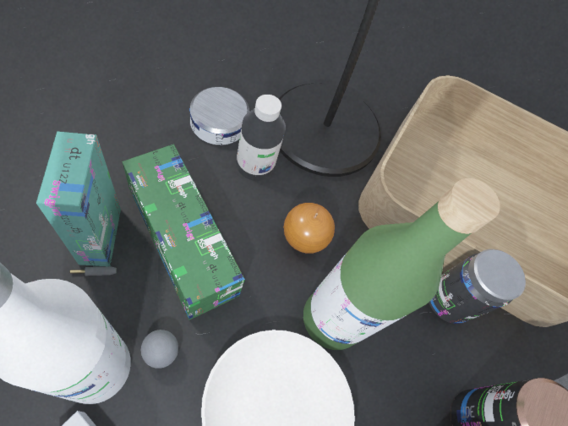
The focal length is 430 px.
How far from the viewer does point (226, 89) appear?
623 millimetres

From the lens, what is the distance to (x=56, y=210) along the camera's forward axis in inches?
14.84

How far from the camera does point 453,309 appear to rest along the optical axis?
52.3 cm

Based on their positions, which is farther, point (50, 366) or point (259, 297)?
point (259, 297)

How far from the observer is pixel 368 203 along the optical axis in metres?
0.578

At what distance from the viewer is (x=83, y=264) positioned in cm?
50.3

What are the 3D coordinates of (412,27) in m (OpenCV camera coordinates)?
(0.237, -0.343, 0.815)

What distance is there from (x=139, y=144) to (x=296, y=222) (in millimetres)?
253

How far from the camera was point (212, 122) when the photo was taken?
591 millimetres

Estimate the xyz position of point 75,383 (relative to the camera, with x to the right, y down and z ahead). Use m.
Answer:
(-0.158, 0.129, 0.315)

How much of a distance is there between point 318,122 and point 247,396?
392 millimetres

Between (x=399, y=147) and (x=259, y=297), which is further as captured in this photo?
(x=399, y=147)

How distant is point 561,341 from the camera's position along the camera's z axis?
0.576 meters

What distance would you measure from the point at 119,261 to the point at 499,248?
510 mm

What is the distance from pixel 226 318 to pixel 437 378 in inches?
10.20

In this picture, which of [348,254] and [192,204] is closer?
[348,254]

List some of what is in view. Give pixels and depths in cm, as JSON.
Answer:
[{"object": "ball", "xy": [159, 348], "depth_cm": 44.0}, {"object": "box", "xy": [80, 199], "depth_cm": 37.4}, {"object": "can", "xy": [218, 115], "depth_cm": 59.9}, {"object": "bin", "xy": [533, 186], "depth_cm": 68.3}]

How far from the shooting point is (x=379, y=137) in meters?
0.659
